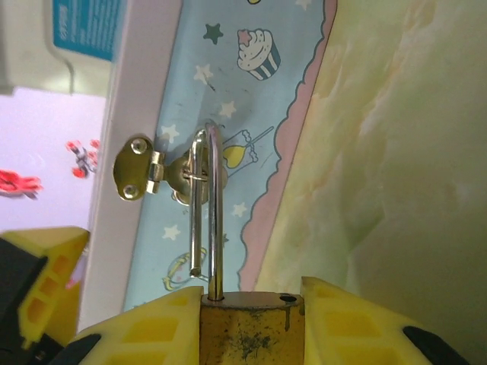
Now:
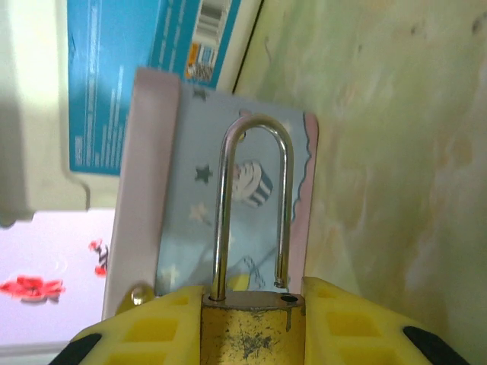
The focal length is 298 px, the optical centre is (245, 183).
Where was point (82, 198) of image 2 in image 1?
[66, 78]
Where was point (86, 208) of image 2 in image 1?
[69, 92]
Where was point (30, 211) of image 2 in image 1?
[9, 85]
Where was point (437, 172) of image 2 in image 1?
[405, 33]
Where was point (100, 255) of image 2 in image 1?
[78, 156]
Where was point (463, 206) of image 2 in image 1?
[418, 59]
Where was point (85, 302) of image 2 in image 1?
[63, 201]
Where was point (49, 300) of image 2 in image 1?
[25, 196]
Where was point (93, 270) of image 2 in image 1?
[71, 171]
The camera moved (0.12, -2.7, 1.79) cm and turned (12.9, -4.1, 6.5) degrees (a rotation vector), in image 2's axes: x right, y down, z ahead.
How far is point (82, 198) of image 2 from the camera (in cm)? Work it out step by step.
In image 1: (66, 78)
Lens distortion: small
Without the rotation = (66, 78) rotated by (-12.9, 4.1, -6.5) degrees = (95, 169)
Shift in y = 169 - 198 = -29 px
Pixels from centre = 169 - 183 = -14 px
Depth = (focal length * move down - pixels from centre * move ahead) / shift = (298 * (-2.7) - (-14) * 1.79) / (-29) = (-804.6 - (-25.06)) / (-29) = -779.54 / (-29) = 26.9 cm
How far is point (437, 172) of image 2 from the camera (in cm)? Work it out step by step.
In image 1: (405, 33)
Lens distortion: small
Without the rotation = (405, 33) rotated by (-12.9, 4.1, -6.5) degrees = (404, 89)
Shift in y = 89 - 172 = -83 px
Pixels from centre = 89 - 183 = -94 px
Depth = (focal length * move down - pixels from centre * move ahead) / shift = (298 * (-2.7) - (-94) * 1.79) / (-83) = (-804.6 - (-168.26)) / (-83) = -636.34 / (-83) = 7.7 cm
